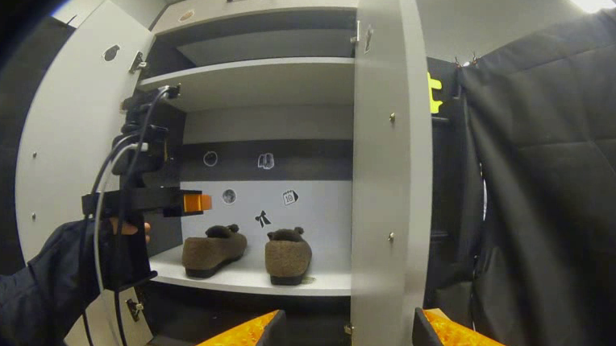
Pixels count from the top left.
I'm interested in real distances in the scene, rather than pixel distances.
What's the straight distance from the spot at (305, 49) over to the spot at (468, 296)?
1311 mm
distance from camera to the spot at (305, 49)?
630 mm
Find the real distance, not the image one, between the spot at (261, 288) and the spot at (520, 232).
942 mm
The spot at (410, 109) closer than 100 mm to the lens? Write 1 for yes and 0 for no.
0
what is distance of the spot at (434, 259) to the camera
974 mm
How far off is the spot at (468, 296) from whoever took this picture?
907 mm
